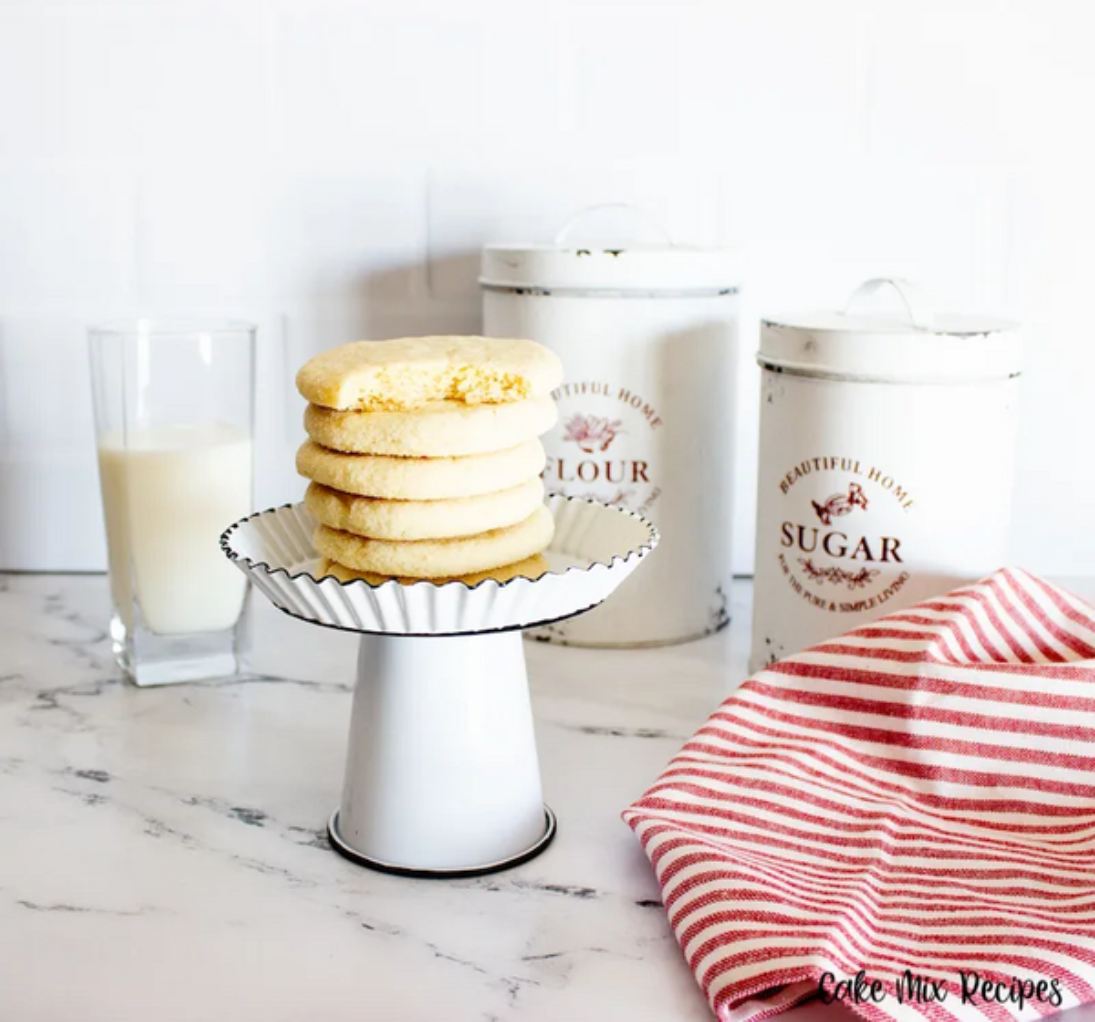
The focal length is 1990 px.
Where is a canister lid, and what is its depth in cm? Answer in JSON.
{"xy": [891, 342], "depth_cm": 82.7}
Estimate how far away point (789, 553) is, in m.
0.880
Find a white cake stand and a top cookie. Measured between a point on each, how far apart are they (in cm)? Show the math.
White cake stand: at (444, 687), depth: about 71.9 cm
Top cookie: at (429, 373), depth: about 70.8 cm
Offset across the image: about 11.3 cm
Depth offset = 71.9 - 70.8 = 1.1 cm
Straight-line distance = sqrt(offset across the image^2 + depth offset^2) = sqrt(11.3^2 + 1.1^2) = 11.4 cm
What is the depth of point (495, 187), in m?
1.042
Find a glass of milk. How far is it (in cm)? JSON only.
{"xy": [174, 488], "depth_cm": 89.1}
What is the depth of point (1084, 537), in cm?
108.9
